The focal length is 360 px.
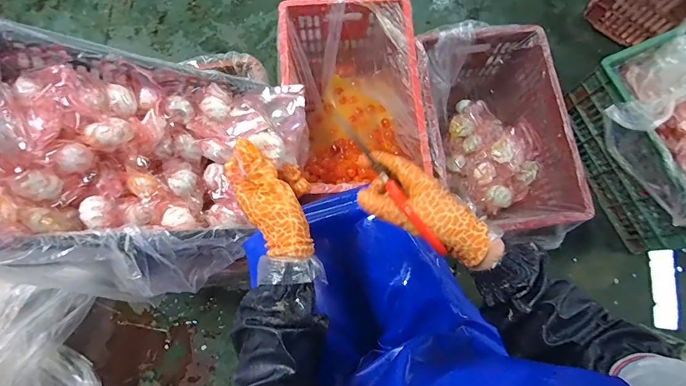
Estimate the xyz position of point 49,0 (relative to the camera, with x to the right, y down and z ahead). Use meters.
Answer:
(-0.897, -0.588, 1.096)

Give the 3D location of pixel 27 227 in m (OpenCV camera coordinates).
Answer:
(-0.422, 0.046, 0.480)

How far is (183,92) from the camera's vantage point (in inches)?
25.87

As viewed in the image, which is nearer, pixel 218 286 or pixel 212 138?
pixel 212 138

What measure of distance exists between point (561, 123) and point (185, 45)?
103.1cm

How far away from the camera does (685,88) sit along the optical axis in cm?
72.3

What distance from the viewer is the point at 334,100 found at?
1.01 metres

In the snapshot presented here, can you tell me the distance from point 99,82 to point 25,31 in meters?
0.11

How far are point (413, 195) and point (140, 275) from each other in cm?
40.0

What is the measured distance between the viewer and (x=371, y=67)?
928mm

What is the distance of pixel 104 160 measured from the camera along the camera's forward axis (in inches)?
23.91

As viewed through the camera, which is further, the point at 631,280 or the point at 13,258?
the point at 631,280

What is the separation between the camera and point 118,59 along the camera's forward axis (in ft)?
1.87

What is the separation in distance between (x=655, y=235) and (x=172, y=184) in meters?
1.06

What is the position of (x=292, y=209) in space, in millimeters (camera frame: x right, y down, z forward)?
(-54, 17, 384)

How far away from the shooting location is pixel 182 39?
42.38 inches

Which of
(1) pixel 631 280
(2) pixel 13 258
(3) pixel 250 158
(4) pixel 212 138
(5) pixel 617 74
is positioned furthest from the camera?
(1) pixel 631 280

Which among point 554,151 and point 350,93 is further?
point 350,93

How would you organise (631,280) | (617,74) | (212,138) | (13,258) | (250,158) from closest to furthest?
(250,158) < (13,258) < (212,138) < (617,74) < (631,280)

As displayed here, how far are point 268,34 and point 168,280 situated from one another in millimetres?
821

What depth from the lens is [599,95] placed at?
0.84m

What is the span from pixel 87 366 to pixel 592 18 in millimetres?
1670

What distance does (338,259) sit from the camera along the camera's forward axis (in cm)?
53.0
